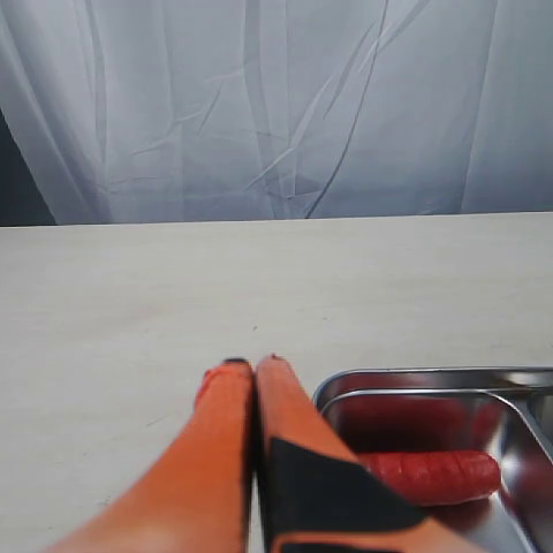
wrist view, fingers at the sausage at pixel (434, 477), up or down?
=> Down
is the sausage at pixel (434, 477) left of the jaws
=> No
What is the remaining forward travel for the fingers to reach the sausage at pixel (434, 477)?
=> 6.1 in
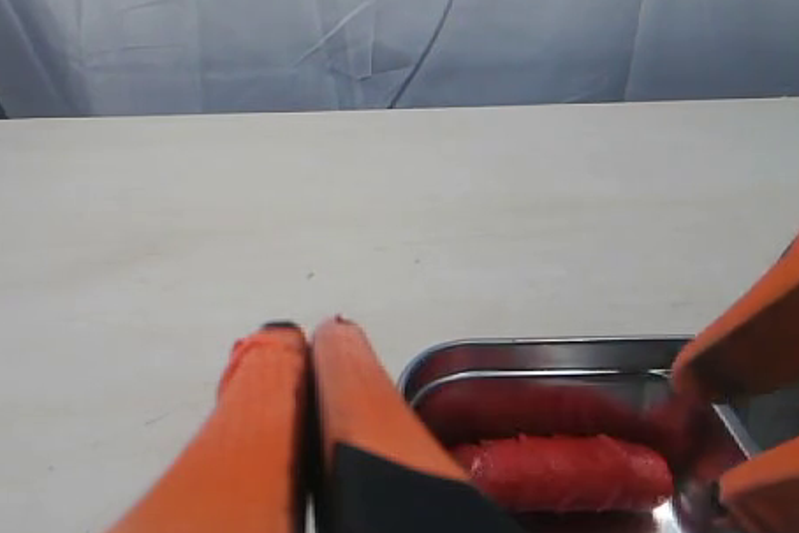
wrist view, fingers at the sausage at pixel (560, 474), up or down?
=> Down
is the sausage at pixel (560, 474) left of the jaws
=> No
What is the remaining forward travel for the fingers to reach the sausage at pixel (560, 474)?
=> 6.4 in
